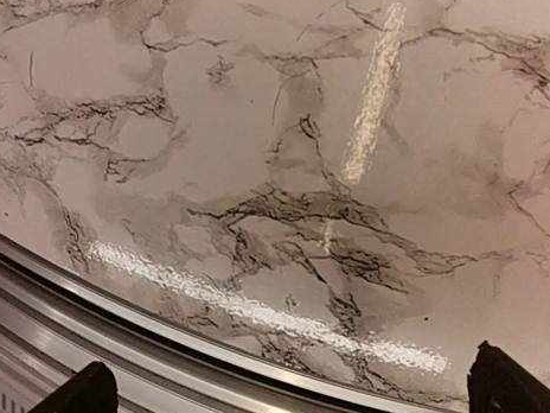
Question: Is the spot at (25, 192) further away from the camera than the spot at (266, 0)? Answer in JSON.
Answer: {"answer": true}

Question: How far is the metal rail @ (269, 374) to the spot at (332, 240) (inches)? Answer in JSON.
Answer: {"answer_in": 3.3}

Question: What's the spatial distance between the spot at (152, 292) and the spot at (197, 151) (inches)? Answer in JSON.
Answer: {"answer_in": 3.4}

